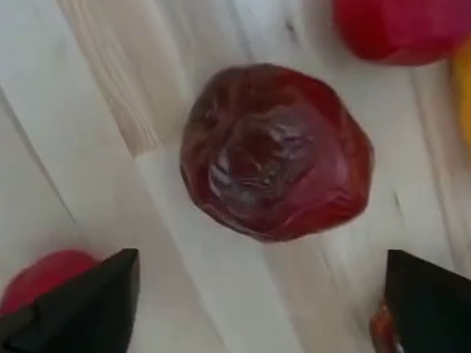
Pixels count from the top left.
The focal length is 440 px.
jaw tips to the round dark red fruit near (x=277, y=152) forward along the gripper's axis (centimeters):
7.3
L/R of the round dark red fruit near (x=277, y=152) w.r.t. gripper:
right
